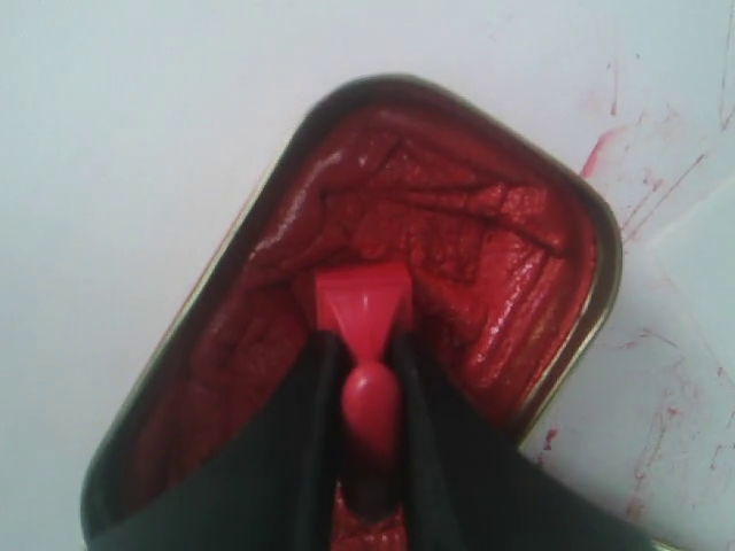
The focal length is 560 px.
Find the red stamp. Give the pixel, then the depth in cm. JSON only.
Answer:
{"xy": [364, 301], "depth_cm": 11.5}

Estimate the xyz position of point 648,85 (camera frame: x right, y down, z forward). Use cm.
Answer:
(8.5, -5.0, 17.2)

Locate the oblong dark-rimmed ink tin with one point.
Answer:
[600,266]

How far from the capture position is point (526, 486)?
70 millimetres

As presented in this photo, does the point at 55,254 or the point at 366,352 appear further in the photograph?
the point at 55,254

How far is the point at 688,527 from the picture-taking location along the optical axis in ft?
0.582

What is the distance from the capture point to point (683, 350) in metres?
0.175

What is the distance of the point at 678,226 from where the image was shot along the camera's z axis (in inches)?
6.87

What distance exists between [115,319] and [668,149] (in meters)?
0.167

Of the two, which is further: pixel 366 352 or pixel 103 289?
pixel 103 289

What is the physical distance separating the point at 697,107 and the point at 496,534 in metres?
0.160

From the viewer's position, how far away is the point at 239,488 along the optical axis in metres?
0.069

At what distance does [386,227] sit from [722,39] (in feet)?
0.410

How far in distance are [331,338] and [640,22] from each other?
0.136 metres

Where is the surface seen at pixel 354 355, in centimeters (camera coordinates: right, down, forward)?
(-0.2, 2.1, 11.1)

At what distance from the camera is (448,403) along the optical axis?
90 millimetres

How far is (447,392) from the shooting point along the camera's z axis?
0.093 meters

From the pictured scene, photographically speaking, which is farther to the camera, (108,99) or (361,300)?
(108,99)

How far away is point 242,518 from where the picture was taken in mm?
64
